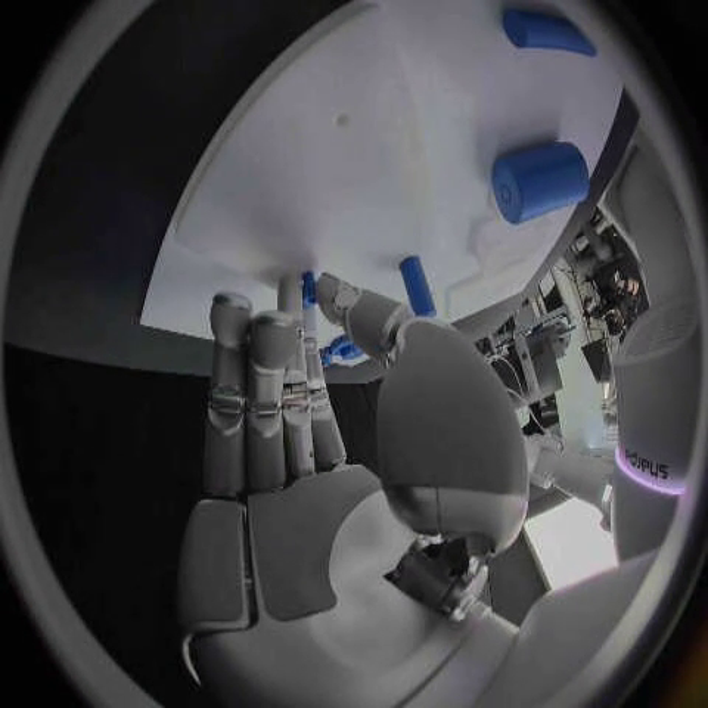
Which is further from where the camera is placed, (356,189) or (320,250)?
(320,250)

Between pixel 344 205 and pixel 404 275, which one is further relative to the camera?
pixel 404 275

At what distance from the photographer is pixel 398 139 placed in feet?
0.223

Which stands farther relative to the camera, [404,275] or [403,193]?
[404,275]

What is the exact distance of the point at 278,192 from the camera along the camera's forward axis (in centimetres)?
7.6

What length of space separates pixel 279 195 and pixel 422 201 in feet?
0.266

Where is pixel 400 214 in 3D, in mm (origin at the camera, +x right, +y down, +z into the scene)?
(31, -67, 107)

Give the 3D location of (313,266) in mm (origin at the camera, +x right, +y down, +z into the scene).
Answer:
(-24, -46, 126)

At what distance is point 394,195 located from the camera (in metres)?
0.094

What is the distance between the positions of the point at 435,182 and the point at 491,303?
0.301m

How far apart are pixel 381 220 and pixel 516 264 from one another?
212 mm

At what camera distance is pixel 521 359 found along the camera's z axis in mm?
984

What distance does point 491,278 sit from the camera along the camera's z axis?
0.674 ft

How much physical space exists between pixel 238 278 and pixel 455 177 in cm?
14.4

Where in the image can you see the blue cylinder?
(540, 182)

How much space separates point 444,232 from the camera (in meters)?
0.129

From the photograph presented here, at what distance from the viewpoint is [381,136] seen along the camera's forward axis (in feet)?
0.217

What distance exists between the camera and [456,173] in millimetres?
85
